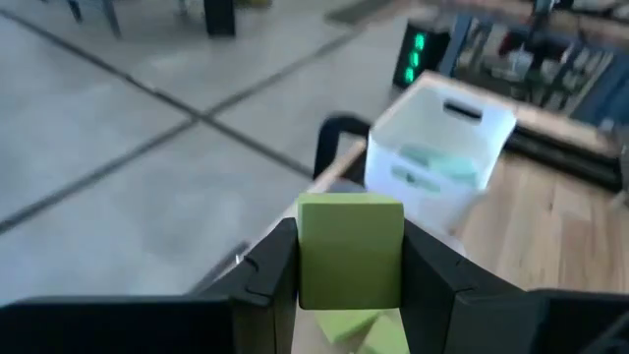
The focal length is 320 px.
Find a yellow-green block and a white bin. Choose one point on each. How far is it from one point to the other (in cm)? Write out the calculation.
Yellow-green block: at (350, 221), depth ≈ 8.6 cm
White bin: at (442, 118), depth ≈ 47.0 cm
Gap in the image plane ≈ 20.5 cm
Depth gap = 47.0 - 8.6 = 38.4 cm
Total distance = sqrt(gap in the image plane^2 + depth gap^2) = sqrt(20.5^2 + 38.4^2) = 43.5 cm
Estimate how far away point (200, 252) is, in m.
1.27
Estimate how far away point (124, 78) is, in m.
2.22
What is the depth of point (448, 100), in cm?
46.9
